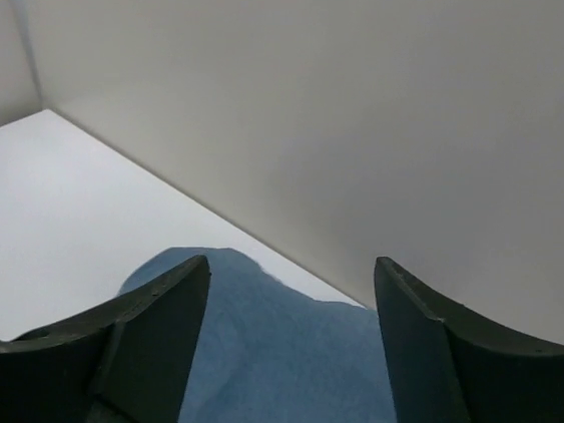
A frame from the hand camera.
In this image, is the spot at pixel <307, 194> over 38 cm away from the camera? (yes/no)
Yes.
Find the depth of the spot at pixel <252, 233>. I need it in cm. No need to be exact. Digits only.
69
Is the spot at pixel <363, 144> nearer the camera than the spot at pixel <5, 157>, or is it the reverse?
spot at pixel <363, 144>
